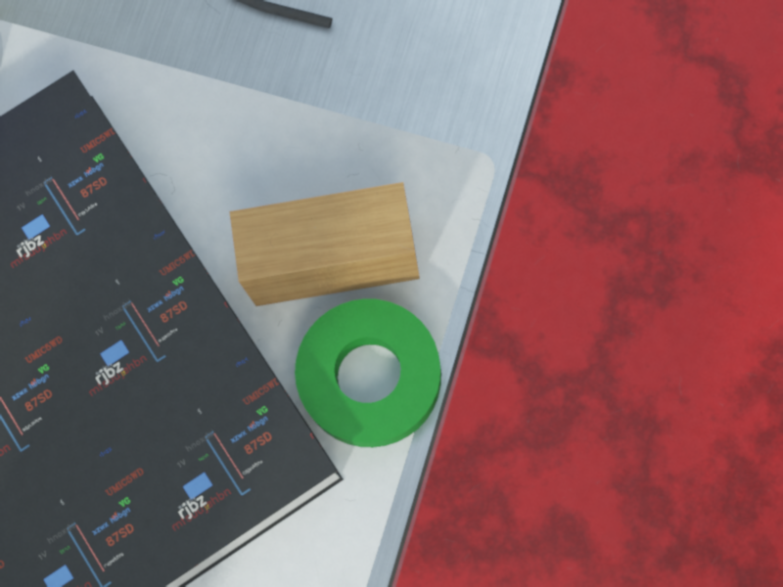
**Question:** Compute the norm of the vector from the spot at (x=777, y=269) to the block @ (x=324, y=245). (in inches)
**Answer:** 33.3

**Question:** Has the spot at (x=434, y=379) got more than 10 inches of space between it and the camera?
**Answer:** Yep.

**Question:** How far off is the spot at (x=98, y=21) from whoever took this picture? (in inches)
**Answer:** 29.5

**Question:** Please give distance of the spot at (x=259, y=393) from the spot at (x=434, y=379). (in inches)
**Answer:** 3.3

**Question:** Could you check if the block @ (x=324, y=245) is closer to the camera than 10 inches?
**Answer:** Nope.

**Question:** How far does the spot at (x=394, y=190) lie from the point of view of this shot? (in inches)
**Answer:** 26.1

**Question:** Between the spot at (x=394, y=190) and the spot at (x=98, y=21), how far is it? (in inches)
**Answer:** 8.1

